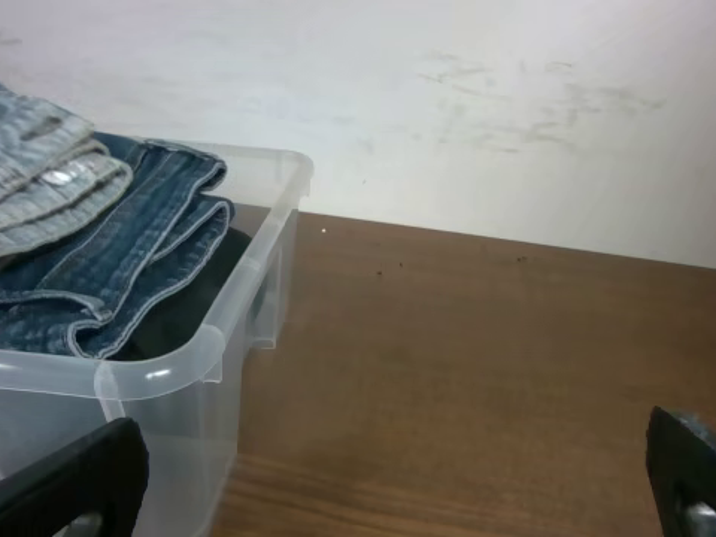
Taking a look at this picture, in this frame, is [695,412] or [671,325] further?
[671,325]

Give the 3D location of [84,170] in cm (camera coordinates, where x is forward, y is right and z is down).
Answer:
(29.9, -16.6, -6.0)

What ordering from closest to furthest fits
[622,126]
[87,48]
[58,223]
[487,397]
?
[58,223] < [487,397] < [622,126] < [87,48]

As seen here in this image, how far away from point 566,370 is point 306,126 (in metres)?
0.403

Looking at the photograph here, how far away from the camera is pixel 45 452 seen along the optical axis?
0.202 meters

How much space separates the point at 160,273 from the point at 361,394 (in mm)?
166

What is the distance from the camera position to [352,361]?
0.389 m

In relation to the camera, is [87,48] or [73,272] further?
[87,48]

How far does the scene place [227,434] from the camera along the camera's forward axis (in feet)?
0.919

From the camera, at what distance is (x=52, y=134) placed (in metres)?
0.296

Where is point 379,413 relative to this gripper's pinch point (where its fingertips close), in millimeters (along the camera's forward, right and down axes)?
(245, 12, 67)

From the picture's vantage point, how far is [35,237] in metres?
0.261

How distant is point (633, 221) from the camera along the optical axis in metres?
0.580

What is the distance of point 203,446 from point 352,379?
155 millimetres

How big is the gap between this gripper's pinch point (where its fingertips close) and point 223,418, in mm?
186

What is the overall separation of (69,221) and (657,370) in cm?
45.6

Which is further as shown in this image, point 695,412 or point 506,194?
point 506,194

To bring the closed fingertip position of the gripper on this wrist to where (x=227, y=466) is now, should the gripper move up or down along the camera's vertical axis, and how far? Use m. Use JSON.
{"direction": "down", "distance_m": 0.083}

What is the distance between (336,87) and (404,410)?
390 millimetres

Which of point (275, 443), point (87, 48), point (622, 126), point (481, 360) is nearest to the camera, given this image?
point (275, 443)

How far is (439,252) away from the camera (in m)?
0.568

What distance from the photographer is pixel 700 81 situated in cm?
49.6

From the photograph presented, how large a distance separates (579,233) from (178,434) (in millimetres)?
542

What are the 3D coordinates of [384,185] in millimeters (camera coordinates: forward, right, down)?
(614, 34, -105)

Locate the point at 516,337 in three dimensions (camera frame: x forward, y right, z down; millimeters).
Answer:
(432, 144, 63)

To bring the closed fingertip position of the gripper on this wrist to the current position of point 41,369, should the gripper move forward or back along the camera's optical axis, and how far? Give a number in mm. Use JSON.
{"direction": "forward", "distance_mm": 70}

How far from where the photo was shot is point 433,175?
0.597 m
